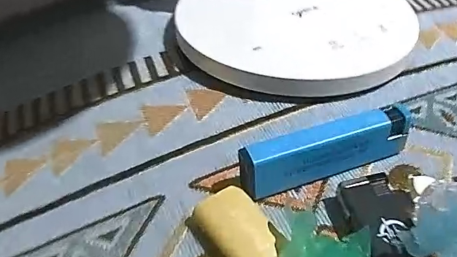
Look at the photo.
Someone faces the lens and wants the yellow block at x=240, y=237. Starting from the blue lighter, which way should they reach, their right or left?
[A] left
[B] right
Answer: B
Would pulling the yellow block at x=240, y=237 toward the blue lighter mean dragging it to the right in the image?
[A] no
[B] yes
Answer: B
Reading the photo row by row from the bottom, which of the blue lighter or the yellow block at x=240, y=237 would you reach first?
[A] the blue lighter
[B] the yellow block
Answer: B
